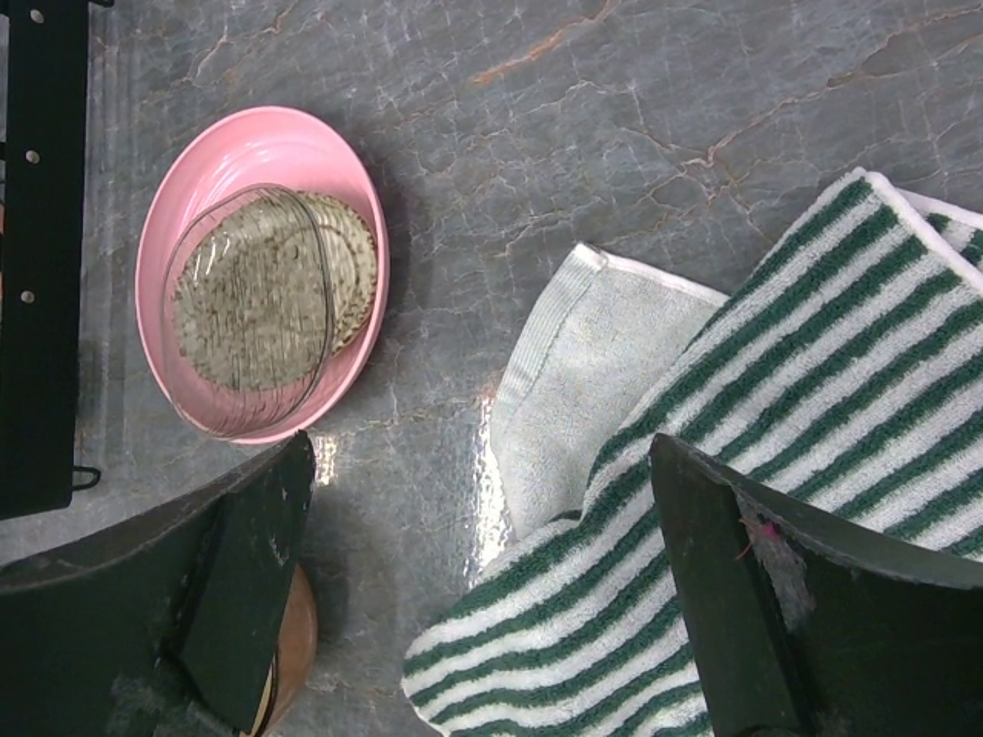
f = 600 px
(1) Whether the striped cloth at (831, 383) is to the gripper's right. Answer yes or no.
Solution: yes
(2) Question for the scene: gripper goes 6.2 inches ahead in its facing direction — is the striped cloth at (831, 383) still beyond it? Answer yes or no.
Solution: no
